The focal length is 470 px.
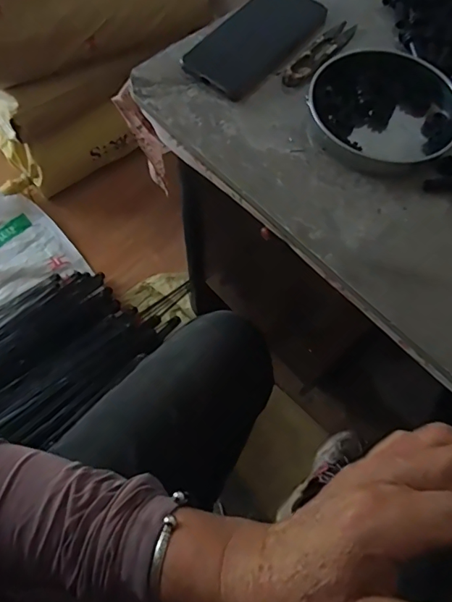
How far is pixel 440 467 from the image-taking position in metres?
0.201

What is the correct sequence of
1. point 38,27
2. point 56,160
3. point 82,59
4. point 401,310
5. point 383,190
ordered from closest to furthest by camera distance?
point 401,310 → point 383,190 → point 38,27 → point 82,59 → point 56,160

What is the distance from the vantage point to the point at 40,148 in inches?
47.45

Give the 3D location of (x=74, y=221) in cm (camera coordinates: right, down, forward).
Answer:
(-43.4, -23.2, 132.1)

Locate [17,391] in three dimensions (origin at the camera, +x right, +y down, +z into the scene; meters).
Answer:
(-0.446, 0.193, 1.007)

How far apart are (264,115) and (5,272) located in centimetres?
103.5

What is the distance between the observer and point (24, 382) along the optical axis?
1024mm

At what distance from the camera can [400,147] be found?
0.450 metres

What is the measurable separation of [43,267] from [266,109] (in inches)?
38.22

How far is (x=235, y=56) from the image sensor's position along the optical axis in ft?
1.538

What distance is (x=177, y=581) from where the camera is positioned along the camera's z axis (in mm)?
224

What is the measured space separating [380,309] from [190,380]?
0.233 meters

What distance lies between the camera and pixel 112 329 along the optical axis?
1.040 m

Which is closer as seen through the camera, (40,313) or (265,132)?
(265,132)

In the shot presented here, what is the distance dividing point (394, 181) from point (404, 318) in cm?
13.2

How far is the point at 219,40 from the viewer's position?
1.551ft

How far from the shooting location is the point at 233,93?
45.8 centimetres

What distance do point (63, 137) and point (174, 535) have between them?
3.934 feet

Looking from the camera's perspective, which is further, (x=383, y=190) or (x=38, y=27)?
(x=38, y=27)

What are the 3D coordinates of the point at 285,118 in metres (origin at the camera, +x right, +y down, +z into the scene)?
(0.059, -0.183, 0.454)

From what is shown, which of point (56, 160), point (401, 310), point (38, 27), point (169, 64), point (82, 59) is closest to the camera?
point (401, 310)

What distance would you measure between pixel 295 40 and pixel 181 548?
1.596 feet

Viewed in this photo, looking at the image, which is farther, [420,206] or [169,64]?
[169,64]
